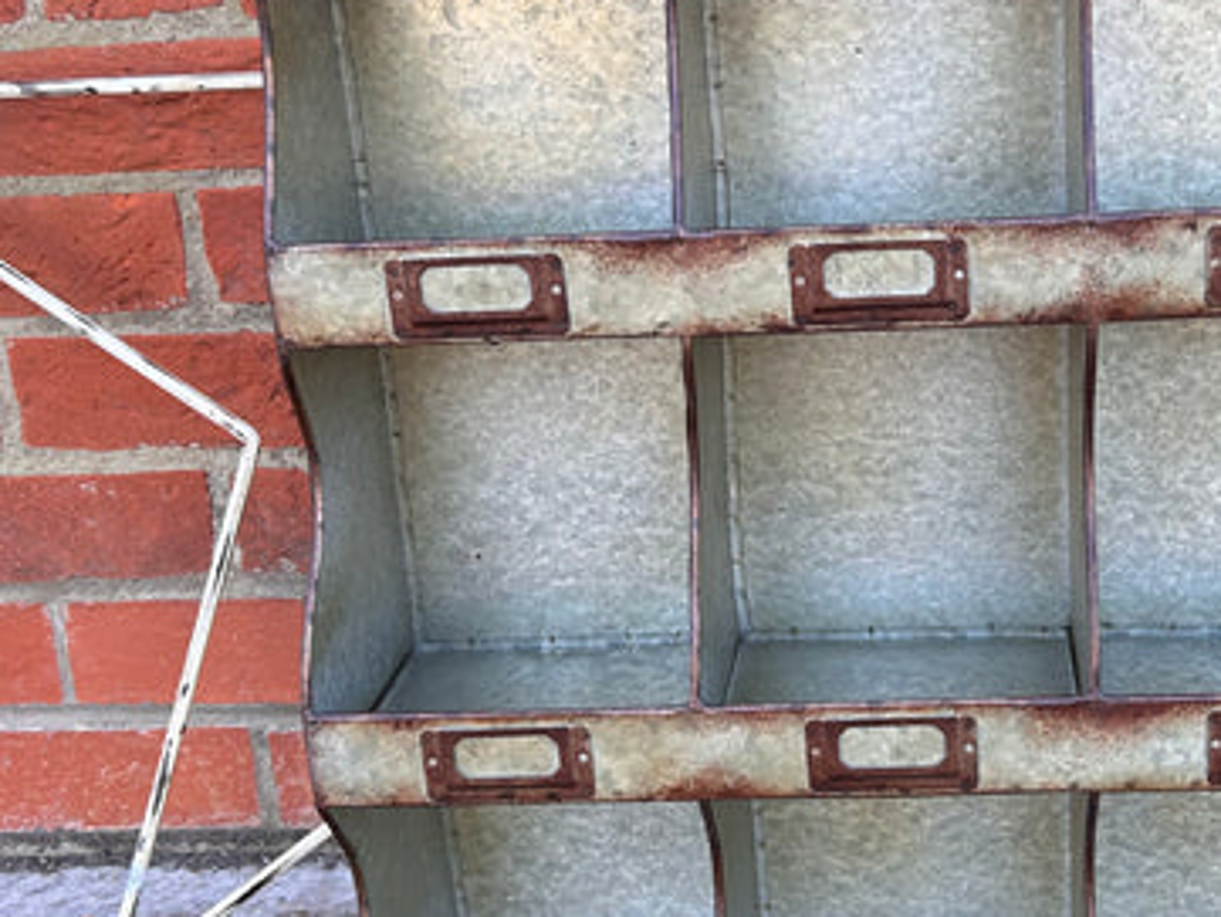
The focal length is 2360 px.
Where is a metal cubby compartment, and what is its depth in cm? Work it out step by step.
Position in the image: (468, 59)
Opposite edges: (272, 52), (667, 69)
Apparent span = √((667 − 272)² + (69 − 52)²) = 395 px
Actual span ≈ 18.2 cm
Distance from the camera = focal length × actual span ÷ apparent span = 2360 × 18.2 ÷ 395 = 108.7 cm
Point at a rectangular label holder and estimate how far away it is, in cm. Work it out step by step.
Position in the image: (877, 282)
Opposite edges: (793, 285), (965, 279)
Apparent span = √((965 − 793)² + (285 − 279)²) = 172 px
Actual span ≈ 7.0 cm
Distance from the camera = focal length × actual span ÷ apparent span = 2360 × 7.0 ÷ 172 = 96.0 cm
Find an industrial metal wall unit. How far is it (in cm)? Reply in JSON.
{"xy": [904, 532], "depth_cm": 112.8}
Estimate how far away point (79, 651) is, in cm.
126.9
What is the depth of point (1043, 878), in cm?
116.8
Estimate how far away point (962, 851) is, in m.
1.167
